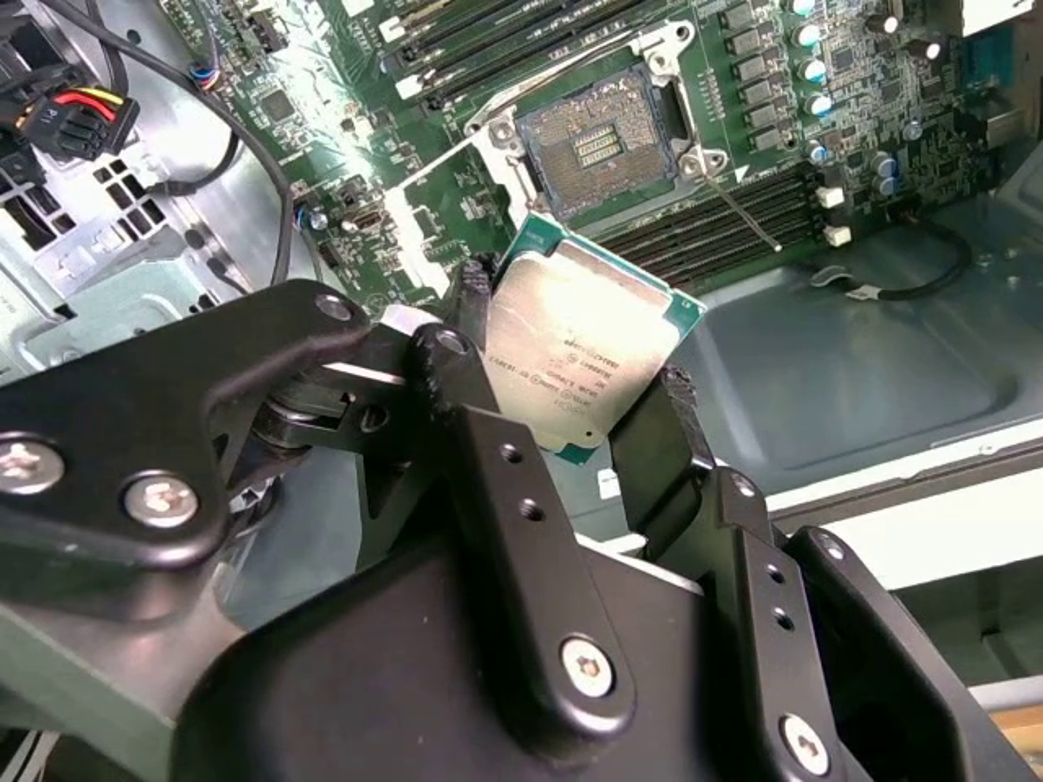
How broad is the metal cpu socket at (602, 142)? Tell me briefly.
Maybe 5.8 centimetres.
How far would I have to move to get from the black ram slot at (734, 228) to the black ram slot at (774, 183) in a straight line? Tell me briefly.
~2.6 centimetres
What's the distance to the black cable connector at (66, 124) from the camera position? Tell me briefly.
Roughly 20.4 centimetres.
